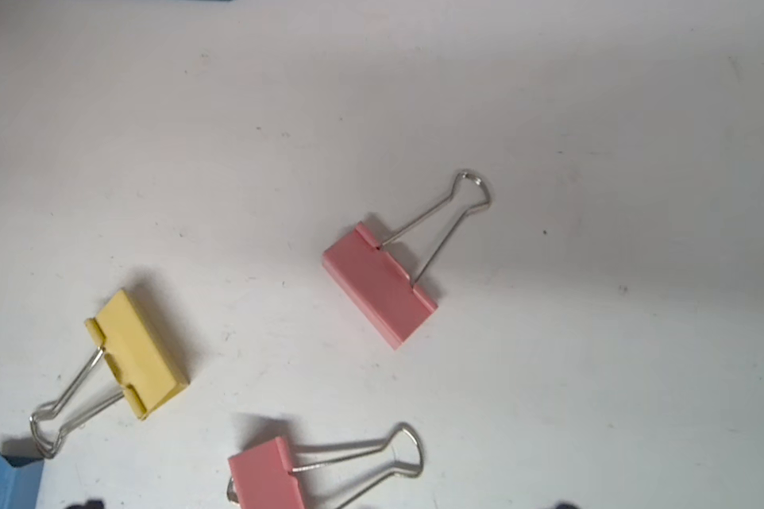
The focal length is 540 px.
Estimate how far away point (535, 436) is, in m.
0.230
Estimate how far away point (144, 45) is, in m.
0.295
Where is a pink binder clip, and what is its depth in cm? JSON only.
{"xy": [389, 295], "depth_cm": 24.4}
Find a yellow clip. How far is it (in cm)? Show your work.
Location: (146, 372)
Opposite edges: (101, 310), (164, 402)
Span in the image = sqrt((164 - 101)**2 + (402 - 310)**2) = 112 px
Physical span ~ 5.0 cm
Depth = focal length * physical span / span in the image = 540 * 5.0 / 112 = 24.1 cm
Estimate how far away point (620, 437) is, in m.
0.225
